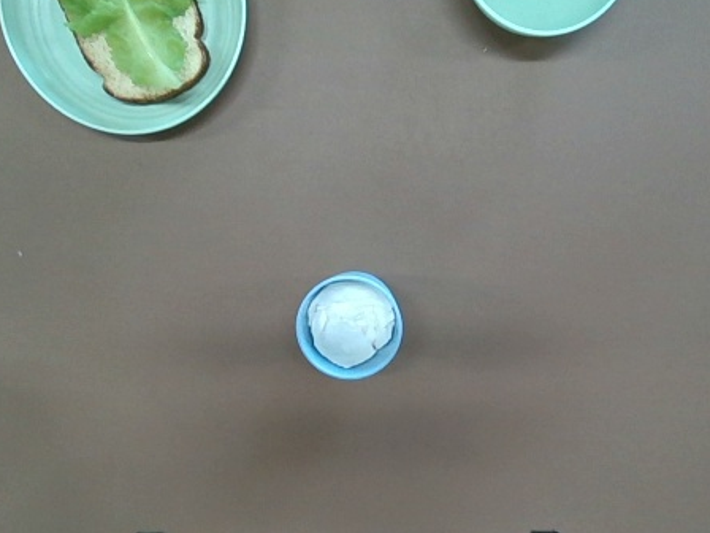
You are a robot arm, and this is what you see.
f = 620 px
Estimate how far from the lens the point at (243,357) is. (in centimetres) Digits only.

56.6

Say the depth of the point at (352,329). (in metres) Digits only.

0.469

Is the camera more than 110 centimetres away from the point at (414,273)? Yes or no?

no

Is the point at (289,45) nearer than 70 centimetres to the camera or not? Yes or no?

yes

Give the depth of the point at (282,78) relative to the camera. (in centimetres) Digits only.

53.8

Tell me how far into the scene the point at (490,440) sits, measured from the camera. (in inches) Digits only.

22.0

